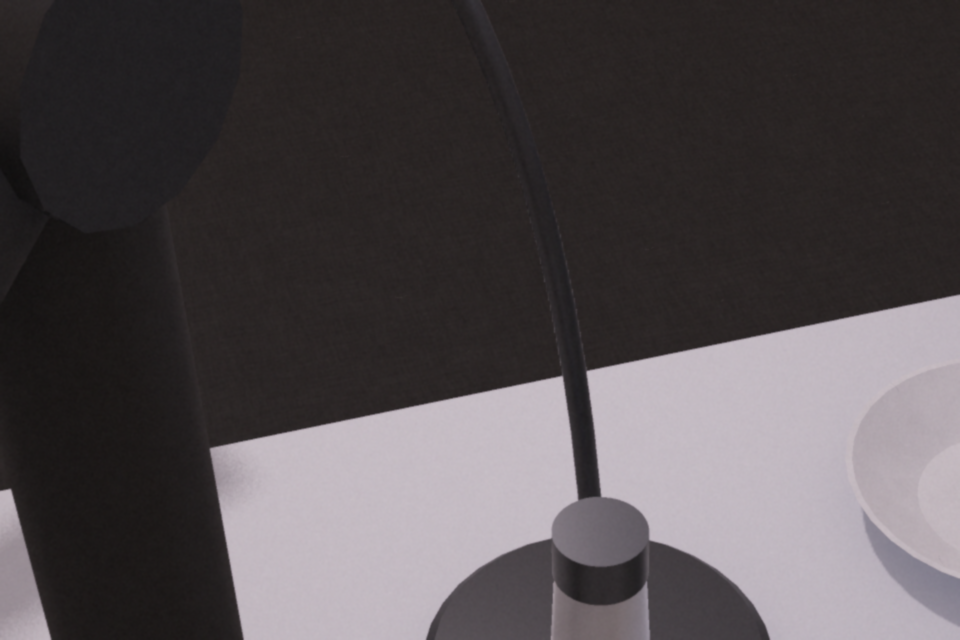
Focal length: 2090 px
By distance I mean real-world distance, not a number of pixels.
**Question:** The point at (259, 197) from the point at (899, 297), distance? Roughly is fine.
**Answer:** 707 mm

**Question:** distance the point at (89, 47) and the point at (624, 494)
Roughly is fine.
**Answer:** 605 mm

**Question:** Please tell me the depth of the point at (259, 197) as seen from the camera. Roughly is fine.
**Answer:** 2318 mm

**Question:** Estimate depth: the point at (954, 455). Roughly is fine.
**Answer:** 987 mm

**Question:** Is the camera closer to the point at (624, 494) than to the point at (899, 297)? (Y/N)
**Answer:** Y

**Question:** Determine whether the point at (649, 316) or the point at (89, 47) is closer to the camera.
**Answer:** the point at (89, 47)

**Question:** Need depth of the point at (934, 427) from the camera. Roughly is fine.
**Answer:** 995 mm

**Question:** What is the true 3D distance from the point at (934, 427) to the point at (954, 455)? Roughly is fine.
**Answer:** 17 mm

